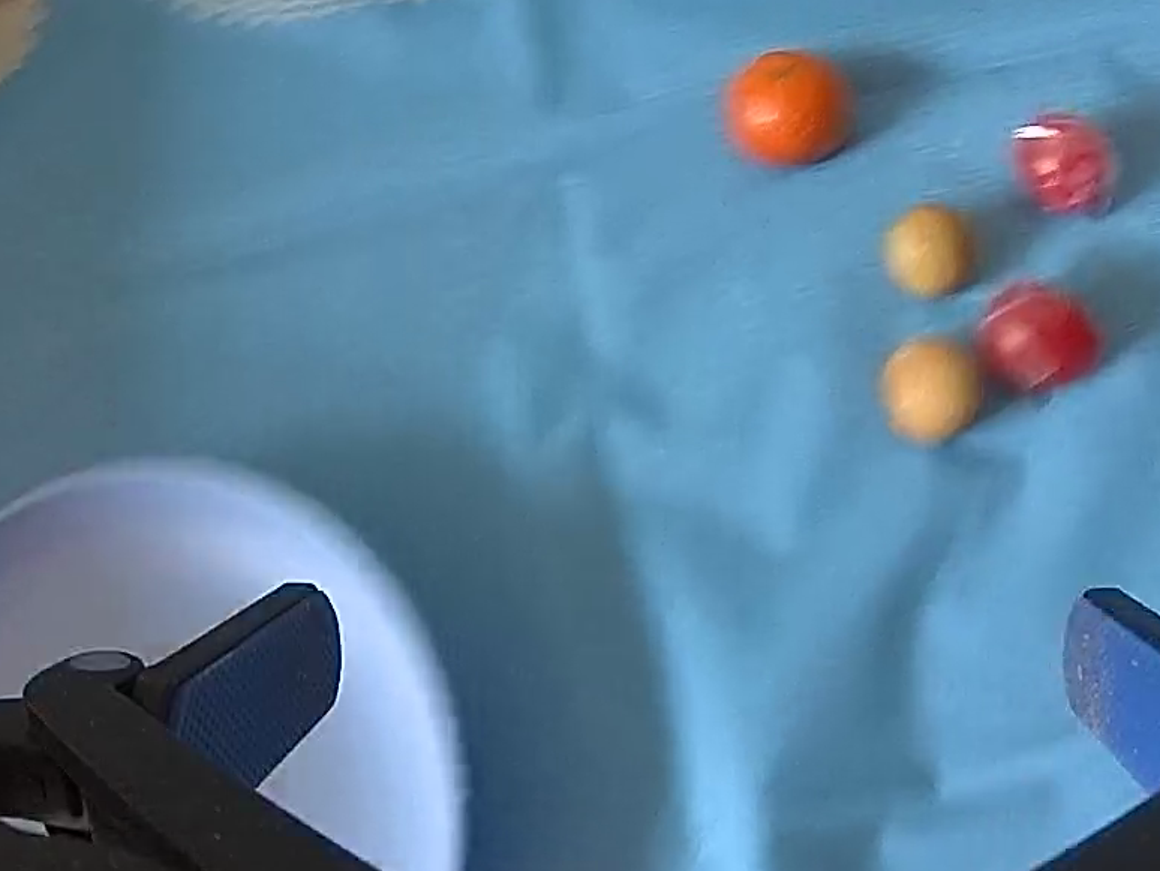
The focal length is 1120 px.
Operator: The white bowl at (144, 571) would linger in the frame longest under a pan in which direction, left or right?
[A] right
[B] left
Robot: [B] left
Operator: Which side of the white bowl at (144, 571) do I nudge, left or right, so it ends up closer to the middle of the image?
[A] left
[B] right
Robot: [A] left
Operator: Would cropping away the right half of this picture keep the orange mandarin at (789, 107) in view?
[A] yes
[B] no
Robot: [B] no
